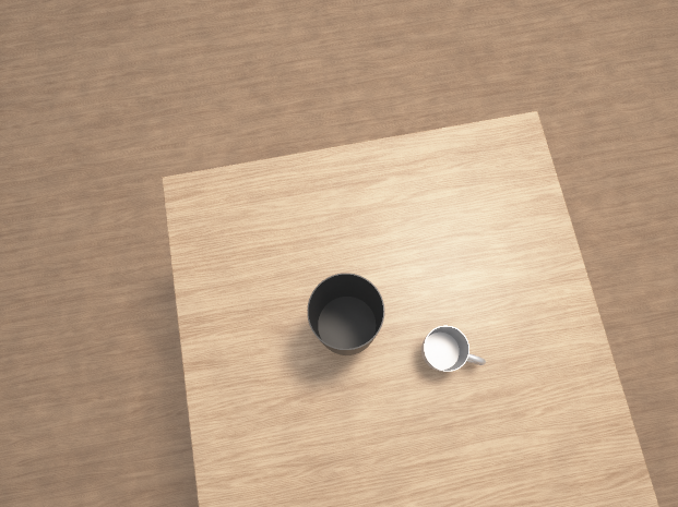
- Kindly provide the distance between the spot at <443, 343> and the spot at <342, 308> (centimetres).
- 19 cm
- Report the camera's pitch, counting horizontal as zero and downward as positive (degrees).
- 75°
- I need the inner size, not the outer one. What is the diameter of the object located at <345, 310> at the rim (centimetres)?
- 11 cm
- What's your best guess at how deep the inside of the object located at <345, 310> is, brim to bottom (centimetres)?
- 17 cm
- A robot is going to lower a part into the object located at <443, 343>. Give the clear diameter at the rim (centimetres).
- 7 cm
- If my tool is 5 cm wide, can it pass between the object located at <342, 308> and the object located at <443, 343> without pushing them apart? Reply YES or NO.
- YES
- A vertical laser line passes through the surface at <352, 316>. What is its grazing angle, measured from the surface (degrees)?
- 90°
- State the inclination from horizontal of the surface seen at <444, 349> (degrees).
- 0°
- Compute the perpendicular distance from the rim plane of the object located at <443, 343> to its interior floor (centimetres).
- 6 cm
